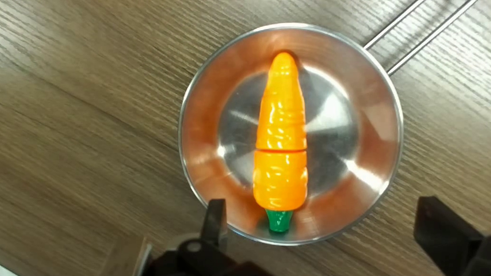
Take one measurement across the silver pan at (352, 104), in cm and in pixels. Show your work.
True span ~ 12.1 cm
Opposite edges: (217, 51), (402, 137)
Apparent span = sqrt((402 - 217)**2 + (137 - 51)**2) = 204 px
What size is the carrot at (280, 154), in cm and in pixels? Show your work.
True span ~ 10.8 cm
Opposite edges: (280, 53), (280, 231)
Apparent span = 231 - 53 = 178 px
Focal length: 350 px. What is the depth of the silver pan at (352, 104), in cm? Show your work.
Depth = focal length * true span / apparent span = 350 * 12.1 / 204 = 20.8 cm
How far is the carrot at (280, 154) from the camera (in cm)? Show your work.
Depth = focal length * true span / apparent span = 350 * 10.8 / 178 = 21.2 cm
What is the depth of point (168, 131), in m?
0.24
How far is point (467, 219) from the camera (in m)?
0.24
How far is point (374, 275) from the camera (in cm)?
25.6
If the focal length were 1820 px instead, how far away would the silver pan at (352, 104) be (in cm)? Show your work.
Depth = focal length * true span / apparent span = 1820 * 12.1 / 204 = 108.0 cm
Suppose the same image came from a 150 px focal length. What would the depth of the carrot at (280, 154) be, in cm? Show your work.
Depth = focal length * true span / apparent span = 150 * 10.8 / 178 = 9.1 cm
